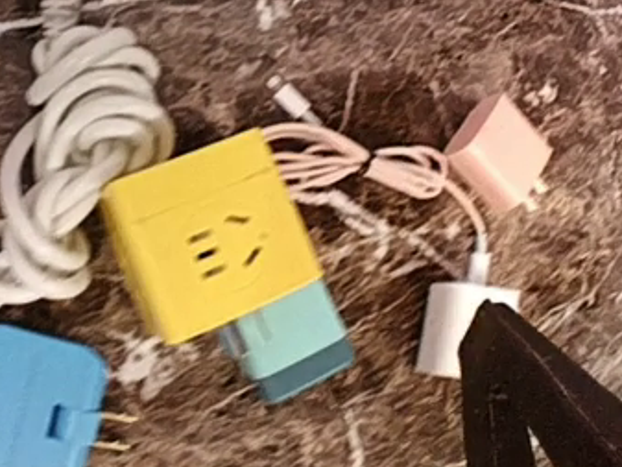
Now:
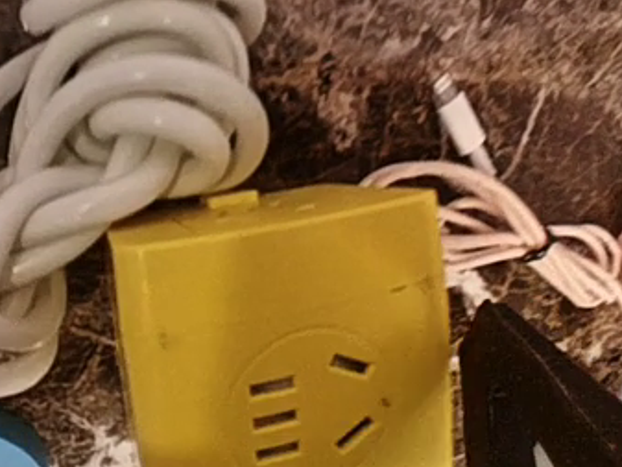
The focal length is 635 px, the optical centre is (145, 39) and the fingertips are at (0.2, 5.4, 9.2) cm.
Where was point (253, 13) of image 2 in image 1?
[152, 69]
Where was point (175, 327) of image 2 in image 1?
[142, 214]
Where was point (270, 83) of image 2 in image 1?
[173, 108]
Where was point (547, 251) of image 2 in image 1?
[372, 162]
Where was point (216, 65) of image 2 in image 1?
[136, 96]
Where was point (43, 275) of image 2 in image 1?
[73, 228]
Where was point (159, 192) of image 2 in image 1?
[122, 167]
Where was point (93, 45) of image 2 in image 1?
[70, 102]
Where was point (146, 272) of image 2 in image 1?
[123, 190]
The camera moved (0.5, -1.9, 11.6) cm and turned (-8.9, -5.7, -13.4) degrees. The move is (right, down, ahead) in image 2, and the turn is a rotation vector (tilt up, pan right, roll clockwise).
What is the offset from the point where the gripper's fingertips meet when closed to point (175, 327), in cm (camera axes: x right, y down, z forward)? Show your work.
Same point in image 1: (142, 214)
Lens distortion: significant, but it mostly cancels in the depth
Without the rotation = (142, 214) rotated by (8.9, 5.7, 13.4) degrees = (176, 114)
Disparity in y = 114 − 327 = -213 px
Pixels from centre = 114 − 39 = 75 px
Depth = (focal length × move down − pixels from centre × move ahead) / disparity = (635 × (-1.9) − 75 × 11.6) / (-213) = (-1206.5 − 870) / (-213) = -2076.5 / (-213) = 9.7 cm
Right of the camera ≈ 0.5 cm
Down from the camera ≈ 4.8 cm
Offset = (right, down, depth) − fingertips = (0.5, 4.8, 9.7) − (0.2, 5.4, 9.2) = (0.3, -0.6, 0.5) cm
Between the fingers? maybe
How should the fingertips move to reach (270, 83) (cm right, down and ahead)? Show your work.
Same point in image 1: (173, 108)
Lens distortion: small
Without the rotation = (173, 108) rotated by (8.9, 5.7, 13.4) degrees = (231, 22)
Disparity in y = 22 − 83 = -61 px
Pixels from centre = 22 − 39 = -17 px
Depth = (focal length × move down − pixels from centre × move ahead) / disparity = (635 × (-1.9) − (-17) × 11.6) / (-61) = (-1206.5 − (-197.2)) / (-61) = -1009.3 / (-61) = 16.5 cm
Right of the camera = (x − centre x) × depth / focal length = (270 − 145) × 16.5 / 635 = 3.2 cm
Down from the camera = (y − centre y) × depth / focal length = (83 − 39) × 16.5 / 635 = 1.1 cm
Offset = (right, down, depth) − fingertips = (3.2, 1.1, 16.5) − (0.2, 5.4, 9.2) = (3.0, -4.3, 7.3) cm
Between the fingers? no
